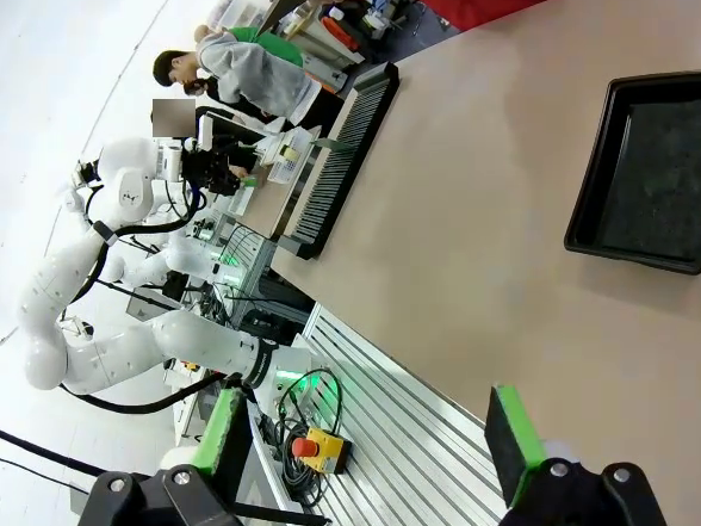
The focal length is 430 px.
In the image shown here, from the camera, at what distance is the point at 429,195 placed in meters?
0.630

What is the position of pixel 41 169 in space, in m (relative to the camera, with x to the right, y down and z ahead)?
(-3.696, -1.138, 4.106)

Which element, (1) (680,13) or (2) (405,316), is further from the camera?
(2) (405,316)

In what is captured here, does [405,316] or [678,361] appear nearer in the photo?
[678,361]

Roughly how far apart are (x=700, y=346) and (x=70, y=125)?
18.188ft

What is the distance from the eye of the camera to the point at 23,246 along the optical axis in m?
4.214

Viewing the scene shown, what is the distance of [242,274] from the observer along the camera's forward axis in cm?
214.5

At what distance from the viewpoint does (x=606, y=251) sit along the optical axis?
0.995 feet

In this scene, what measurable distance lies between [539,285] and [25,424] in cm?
428.6

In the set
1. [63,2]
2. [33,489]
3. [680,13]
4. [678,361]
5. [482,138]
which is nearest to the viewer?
[678,361]

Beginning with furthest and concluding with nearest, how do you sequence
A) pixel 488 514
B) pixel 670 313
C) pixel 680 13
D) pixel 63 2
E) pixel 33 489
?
1. pixel 63 2
2. pixel 33 489
3. pixel 488 514
4. pixel 680 13
5. pixel 670 313

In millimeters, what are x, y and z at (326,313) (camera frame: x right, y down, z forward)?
(-65, 133, 1135)

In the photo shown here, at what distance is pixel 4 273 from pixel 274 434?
17.060 feet

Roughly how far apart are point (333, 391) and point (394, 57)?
3.624 metres

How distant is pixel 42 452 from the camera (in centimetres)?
46.8

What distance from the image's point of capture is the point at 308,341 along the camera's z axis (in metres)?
1.147

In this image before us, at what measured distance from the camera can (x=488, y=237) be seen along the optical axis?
483mm

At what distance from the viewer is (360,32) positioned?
405.3 cm

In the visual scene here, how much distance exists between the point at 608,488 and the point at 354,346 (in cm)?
88.3

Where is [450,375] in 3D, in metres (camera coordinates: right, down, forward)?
(0.109, 0.122, 0.449)

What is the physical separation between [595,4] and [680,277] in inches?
16.07

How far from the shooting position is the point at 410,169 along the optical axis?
2.328 feet

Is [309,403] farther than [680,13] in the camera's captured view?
Yes
